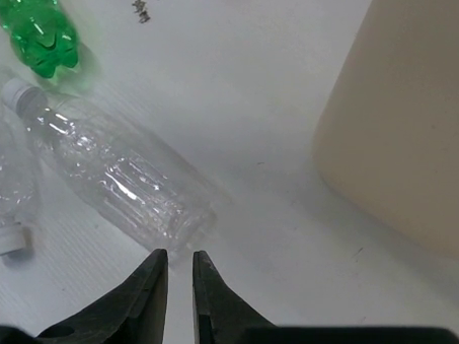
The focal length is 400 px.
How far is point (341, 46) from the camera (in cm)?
39.3
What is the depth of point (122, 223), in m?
0.363
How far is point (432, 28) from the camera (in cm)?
15.0
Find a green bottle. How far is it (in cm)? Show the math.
Position in the image: (45, 39)
Edge pixels: (6, 30), (57, 1)
Size in the image = √((57 - 6)² + (30 - 1)²) = 59 px
Physical size ≈ 5.5 cm
Distance = focal length × physical size / size in the image = 400 × 5.5 / 59 = 37.3 cm
